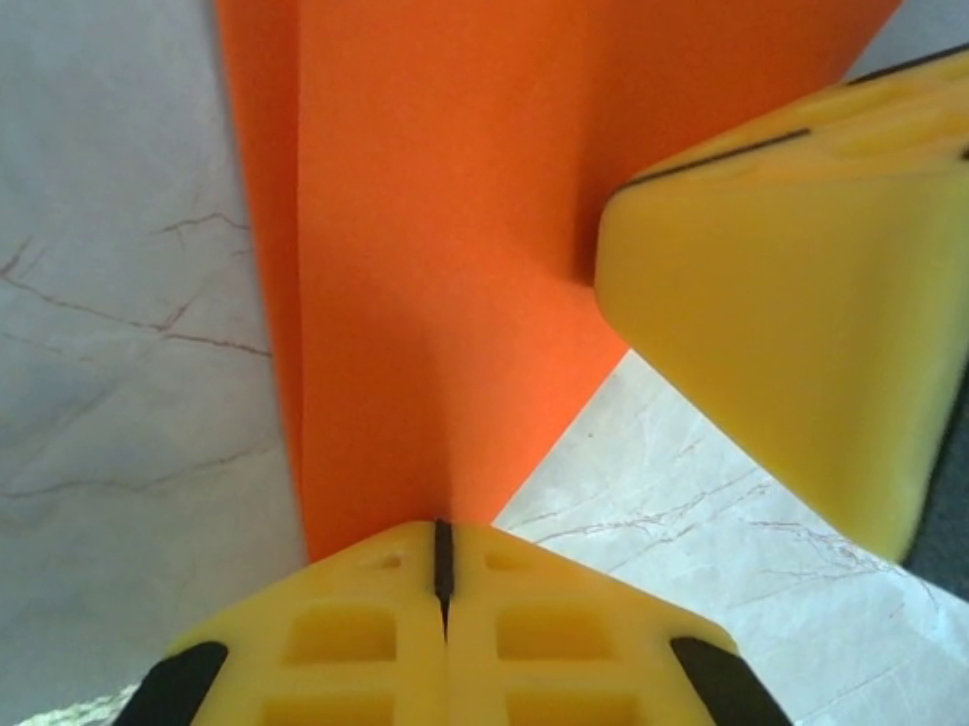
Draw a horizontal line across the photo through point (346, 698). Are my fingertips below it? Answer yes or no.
no

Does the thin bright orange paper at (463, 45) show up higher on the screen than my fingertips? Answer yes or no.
yes

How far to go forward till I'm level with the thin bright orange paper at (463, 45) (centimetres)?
0.7 centimetres

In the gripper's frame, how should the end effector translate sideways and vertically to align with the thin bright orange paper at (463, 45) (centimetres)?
right by 0.2 centimetres, up by 6.4 centimetres

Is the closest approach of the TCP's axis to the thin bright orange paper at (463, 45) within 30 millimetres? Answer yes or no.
no

